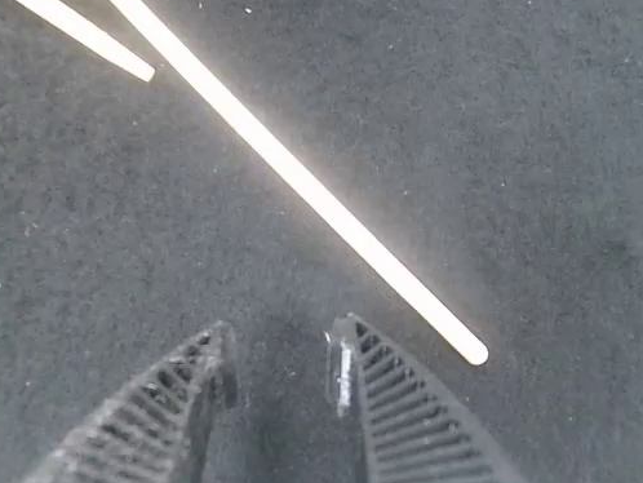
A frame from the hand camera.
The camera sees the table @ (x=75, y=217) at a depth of 5.7 inches.
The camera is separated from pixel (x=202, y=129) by 6.2 inches.
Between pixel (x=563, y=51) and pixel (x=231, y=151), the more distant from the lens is pixel (x=563, y=51).
